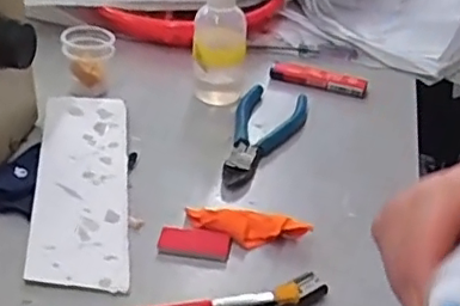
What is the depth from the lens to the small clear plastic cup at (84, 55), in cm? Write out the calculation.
Opposite edges: (92, 25), (92, 94)
Real size across the line of sight ≈ 5.2 cm
Size in the image = 94 − 25 = 69 px
Focal length ≈ 680 px
Depth = focal length × real size ÷ size in the image = 680 × 5.2 ÷ 69 = 51.2 cm
